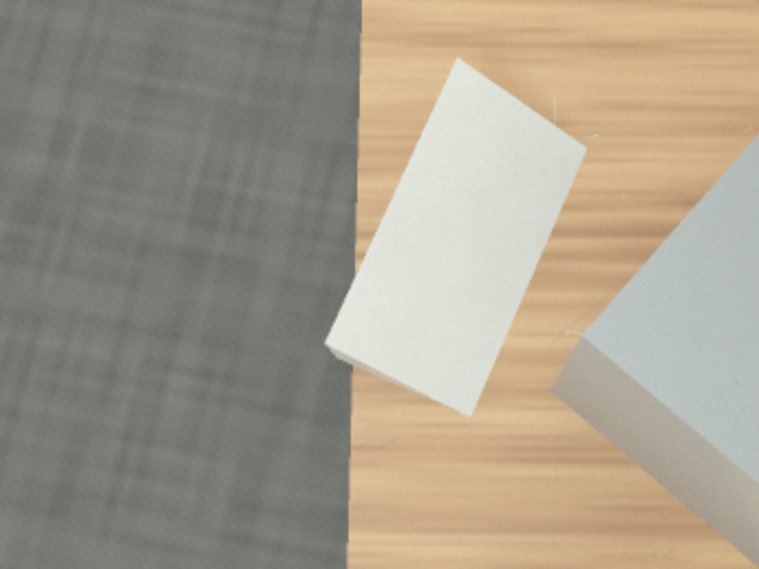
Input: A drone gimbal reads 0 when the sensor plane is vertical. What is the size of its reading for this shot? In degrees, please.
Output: 80
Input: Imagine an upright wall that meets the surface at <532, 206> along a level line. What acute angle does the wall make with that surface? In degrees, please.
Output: 50
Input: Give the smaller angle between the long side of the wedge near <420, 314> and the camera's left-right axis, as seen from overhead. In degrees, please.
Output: 66
